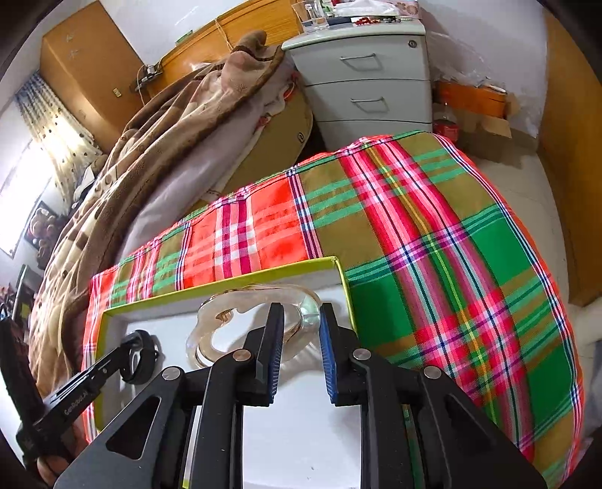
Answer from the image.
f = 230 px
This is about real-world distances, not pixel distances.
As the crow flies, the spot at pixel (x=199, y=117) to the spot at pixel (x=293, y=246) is 48.9 centimetres.
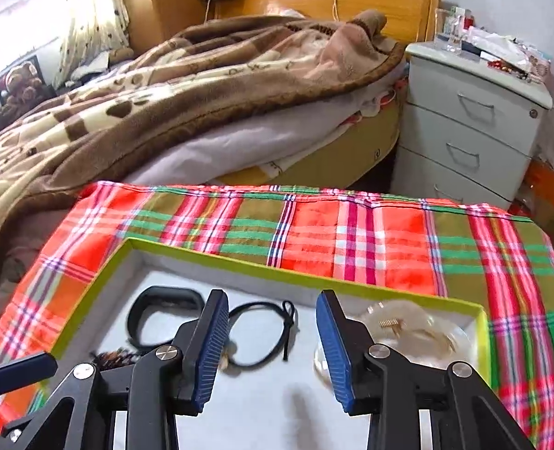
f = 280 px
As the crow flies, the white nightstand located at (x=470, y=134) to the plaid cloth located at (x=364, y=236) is 59.5 centimetres.
